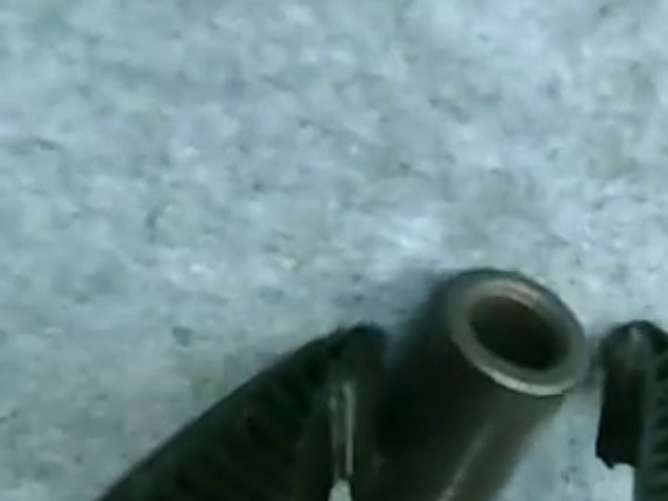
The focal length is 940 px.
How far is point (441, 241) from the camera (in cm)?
10.3
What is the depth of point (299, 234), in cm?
10.0
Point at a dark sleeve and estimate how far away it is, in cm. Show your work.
Pixel: (460, 433)
Edges: (382, 354), (523, 459)
Apparent size = sqrt((523 - 382)^2 + (459 - 354)^2) = 176 px
Physical size ≈ 2.0 cm
Distance = focal length * physical size / apparent size = 940 * 2.0 / 176 = 10.7 cm
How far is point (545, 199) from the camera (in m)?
0.10
